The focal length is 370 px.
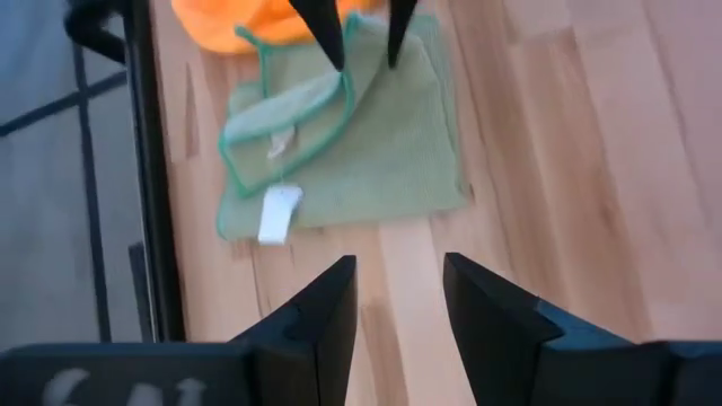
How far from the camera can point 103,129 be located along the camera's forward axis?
167.0 cm

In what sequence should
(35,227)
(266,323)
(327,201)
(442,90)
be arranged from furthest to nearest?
(35,227) > (327,201) > (442,90) > (266,323)

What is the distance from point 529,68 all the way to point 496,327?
0.26 meters

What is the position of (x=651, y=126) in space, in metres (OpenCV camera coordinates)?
(0.194, -0.054, 0.245)

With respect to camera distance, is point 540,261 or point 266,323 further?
point 540,261

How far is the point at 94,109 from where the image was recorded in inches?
66.80

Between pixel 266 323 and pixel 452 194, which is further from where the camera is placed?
pixel 452 194

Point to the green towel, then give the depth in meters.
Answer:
(372, 147), 0.315 meters

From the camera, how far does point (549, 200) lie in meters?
0.26

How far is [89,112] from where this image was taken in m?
1.71

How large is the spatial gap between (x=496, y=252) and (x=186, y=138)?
1.085ft

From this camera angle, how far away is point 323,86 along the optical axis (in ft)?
1.03

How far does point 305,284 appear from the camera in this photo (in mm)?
331

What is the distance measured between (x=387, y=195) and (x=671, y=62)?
0.22 m

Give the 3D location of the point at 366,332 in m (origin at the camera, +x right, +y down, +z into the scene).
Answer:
(0.001, 0.106, 0.308)

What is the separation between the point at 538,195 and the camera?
26.7 centimetres

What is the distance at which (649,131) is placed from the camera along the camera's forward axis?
0.804 feet

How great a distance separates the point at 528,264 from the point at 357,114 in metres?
0.18
